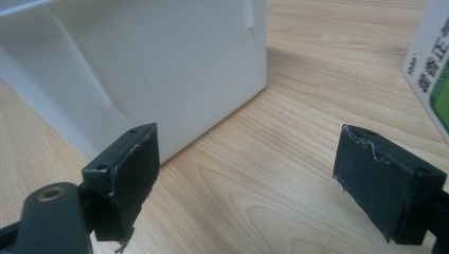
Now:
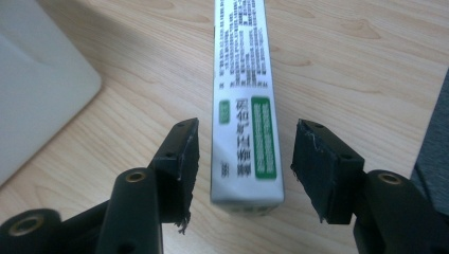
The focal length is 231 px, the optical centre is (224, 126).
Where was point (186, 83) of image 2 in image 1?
[359, 86]
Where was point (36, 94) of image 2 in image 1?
[232, 66]
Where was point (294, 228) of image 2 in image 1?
out of view
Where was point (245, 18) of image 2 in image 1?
out of view
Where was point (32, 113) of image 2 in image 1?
[221, 85]
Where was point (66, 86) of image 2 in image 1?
[250, 68]
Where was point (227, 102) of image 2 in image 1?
moved
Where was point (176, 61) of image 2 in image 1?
[339, 71]
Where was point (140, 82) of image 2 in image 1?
[303, 85]
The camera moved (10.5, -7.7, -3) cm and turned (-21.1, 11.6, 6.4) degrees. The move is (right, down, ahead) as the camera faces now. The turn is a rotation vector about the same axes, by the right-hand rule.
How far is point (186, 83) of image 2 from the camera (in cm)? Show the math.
In image 1: (359, 86)
Lens distortion: small
With the camera's turn undone = (359, 86) rotated by (21.1, -11.6, -6.4) degrees = (307, -17)
Disparity in x = 307 - 186 = 121 px
Pixels from centre = 307 - 224 = 83 px
Depth = (focal length * move right - pixels from centre * move ahead) / disparity = (231 * 10.5 - 83 * (-3)) / 121 = (2425.5 - (-249)) / 121 = 2674.5 / 121 = 22.1 cm
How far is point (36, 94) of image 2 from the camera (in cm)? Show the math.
In image 1: (232, 66)
Lens distortion: small
With the camera's turn undone = (232, 66) rotated by (21.1, -11.6, -6.4) degrees = (168, -40)
Disparity in y = -40 - 94 = -134 px
Pixels from centre = -40 - 126 = -166 px
Depth = (focal length * move down - pixels from centre * move ahead) / disparity = (231 * (-7.7) - (-166) * (-3)) / (-134) = (-1778.7 - 498) / (-134) = -2276.7 / (-134) = 17.0 cm
